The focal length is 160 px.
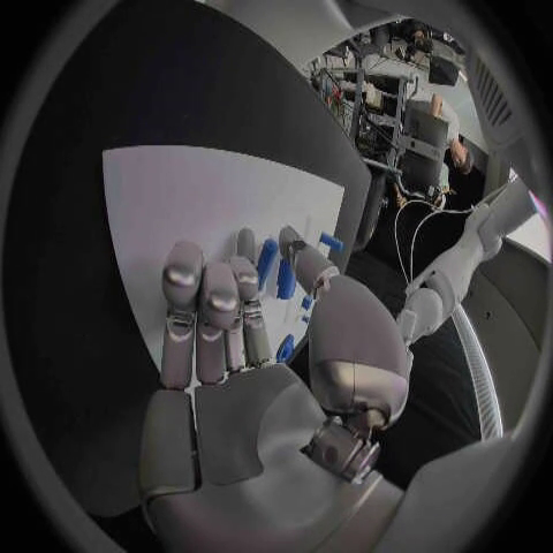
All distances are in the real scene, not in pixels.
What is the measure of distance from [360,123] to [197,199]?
132.0 centimetres

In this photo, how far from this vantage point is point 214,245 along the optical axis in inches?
4.84

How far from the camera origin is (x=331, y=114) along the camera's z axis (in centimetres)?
17.2

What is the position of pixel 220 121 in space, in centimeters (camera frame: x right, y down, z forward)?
(-3.7, -8.9, 8.6)

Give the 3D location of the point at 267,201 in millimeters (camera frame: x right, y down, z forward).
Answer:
(-5, -61, 151)

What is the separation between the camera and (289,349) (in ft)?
1.18

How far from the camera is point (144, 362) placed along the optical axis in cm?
10.2

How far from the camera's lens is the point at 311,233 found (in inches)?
9.79

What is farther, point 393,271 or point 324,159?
point 393,271

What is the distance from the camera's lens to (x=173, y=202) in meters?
0.09

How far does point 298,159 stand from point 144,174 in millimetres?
162

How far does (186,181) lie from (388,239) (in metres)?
3.21

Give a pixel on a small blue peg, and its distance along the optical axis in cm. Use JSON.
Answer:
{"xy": [267, 263], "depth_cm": 15.8}

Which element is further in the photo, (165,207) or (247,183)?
(247,183)

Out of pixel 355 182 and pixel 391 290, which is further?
pixel 391 290

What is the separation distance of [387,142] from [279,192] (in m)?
1.43

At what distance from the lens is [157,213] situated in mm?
79

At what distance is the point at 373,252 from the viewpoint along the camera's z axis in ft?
8.45
